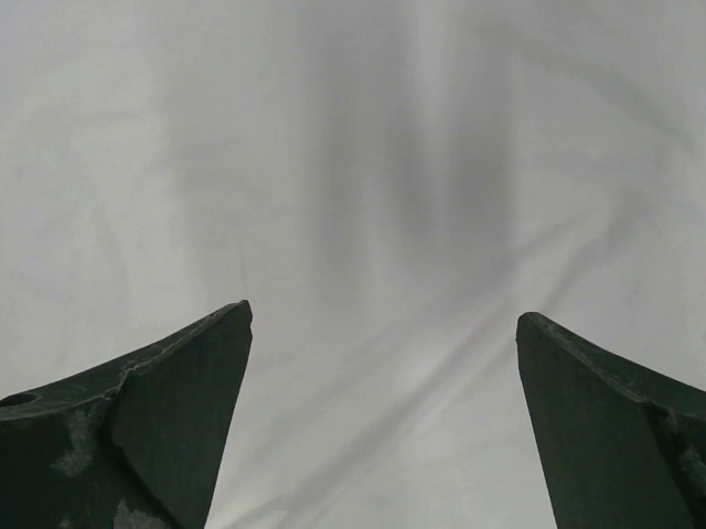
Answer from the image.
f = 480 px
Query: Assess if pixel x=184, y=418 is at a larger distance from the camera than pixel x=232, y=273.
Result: no
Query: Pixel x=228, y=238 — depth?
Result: 24.0cm
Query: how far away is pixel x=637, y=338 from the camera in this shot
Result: 20.3cm
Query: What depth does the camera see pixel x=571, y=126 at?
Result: 18.9cm
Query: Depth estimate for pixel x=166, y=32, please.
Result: 22.2cm
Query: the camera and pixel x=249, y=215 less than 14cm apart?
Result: no
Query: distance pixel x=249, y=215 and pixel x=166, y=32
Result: 9.0cm
